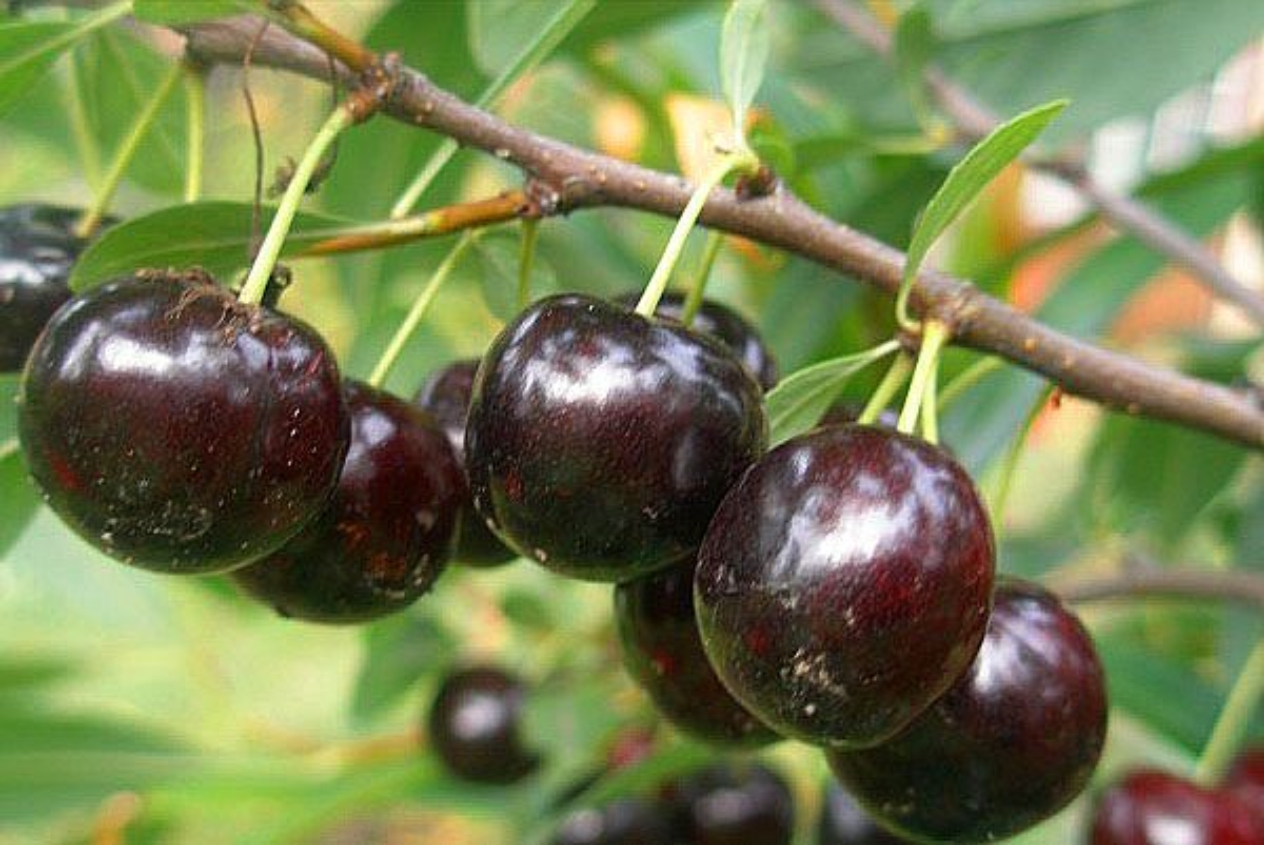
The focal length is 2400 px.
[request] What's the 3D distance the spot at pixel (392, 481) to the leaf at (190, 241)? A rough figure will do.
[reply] About 0.02 metres.
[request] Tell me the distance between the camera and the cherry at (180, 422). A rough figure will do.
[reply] About 0.14 metres.
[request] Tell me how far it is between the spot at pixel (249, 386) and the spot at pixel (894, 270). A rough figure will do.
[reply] About 0.04 metres.
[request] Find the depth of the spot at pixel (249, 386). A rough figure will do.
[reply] About 0.14 metres.
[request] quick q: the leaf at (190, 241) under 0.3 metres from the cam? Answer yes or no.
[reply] Yes.
